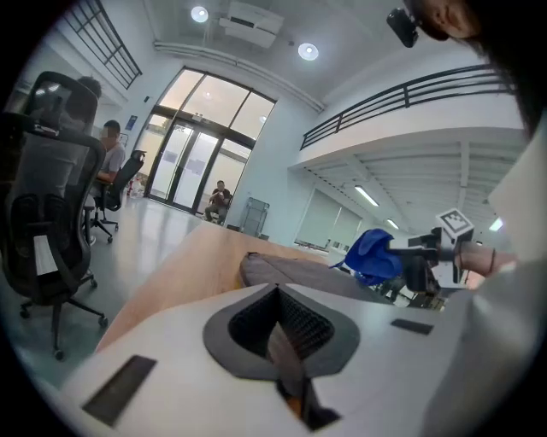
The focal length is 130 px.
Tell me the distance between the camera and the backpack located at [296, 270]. 0.27 meters from the camera.
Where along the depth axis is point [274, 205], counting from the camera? Maybe 4.00 meters.
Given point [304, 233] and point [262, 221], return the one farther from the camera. That would be point [304, 233].
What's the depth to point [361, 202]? 4.66 meters or so.
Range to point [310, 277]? Somewhere near 0.25 meters.
